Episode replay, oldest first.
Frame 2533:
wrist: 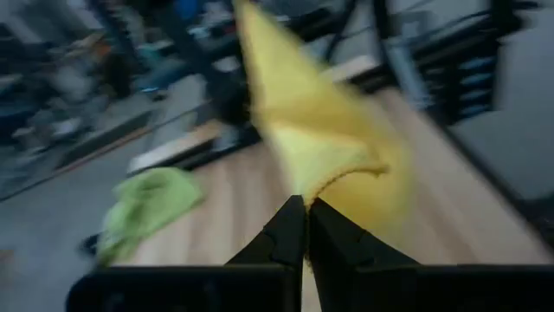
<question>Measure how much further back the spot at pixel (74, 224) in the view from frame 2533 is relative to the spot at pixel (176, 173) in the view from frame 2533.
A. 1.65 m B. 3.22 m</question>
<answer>A.</answer>
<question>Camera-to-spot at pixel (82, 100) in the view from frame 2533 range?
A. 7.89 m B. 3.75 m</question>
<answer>B.</answer>
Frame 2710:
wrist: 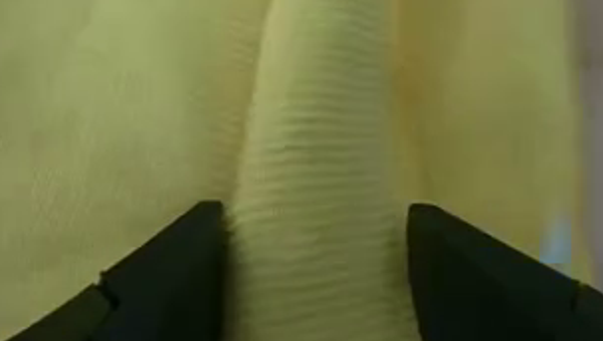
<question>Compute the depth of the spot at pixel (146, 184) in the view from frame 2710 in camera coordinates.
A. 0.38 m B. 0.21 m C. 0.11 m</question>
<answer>C.</answer>
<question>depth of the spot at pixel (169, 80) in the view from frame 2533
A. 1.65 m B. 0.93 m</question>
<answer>B.</answer>
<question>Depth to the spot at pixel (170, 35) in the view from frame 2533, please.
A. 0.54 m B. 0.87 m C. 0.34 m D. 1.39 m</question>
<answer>A.</answer>
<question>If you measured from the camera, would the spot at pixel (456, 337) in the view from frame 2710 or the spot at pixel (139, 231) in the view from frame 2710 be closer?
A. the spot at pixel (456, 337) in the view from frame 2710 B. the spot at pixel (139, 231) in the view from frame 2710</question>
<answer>A.</answer>
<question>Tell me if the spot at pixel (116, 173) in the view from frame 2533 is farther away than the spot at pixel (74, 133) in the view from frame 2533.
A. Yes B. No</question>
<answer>B.</answer>
